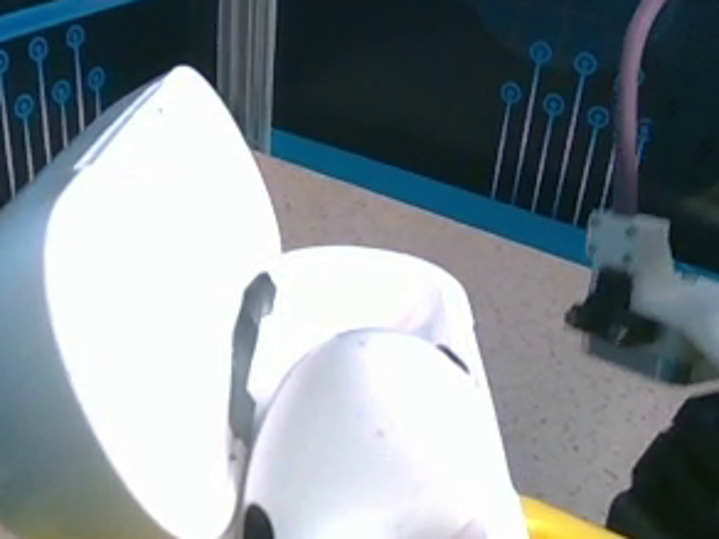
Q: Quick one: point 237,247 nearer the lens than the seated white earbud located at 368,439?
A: no
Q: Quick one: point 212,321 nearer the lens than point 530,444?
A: yes
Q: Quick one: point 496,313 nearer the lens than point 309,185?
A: yes
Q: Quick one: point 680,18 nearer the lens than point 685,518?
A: no
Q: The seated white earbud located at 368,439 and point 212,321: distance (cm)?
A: 1.6
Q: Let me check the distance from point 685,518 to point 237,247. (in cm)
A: 22.1
